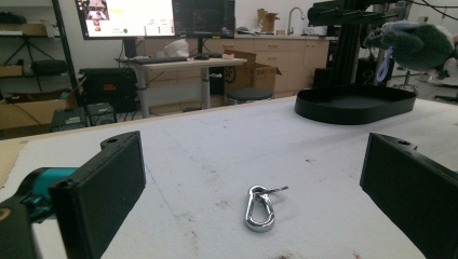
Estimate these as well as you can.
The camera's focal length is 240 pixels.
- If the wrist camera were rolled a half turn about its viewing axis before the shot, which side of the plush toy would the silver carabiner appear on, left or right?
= right
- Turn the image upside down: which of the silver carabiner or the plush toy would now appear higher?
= the silver carabiner
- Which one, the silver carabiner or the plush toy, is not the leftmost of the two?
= the plush toy
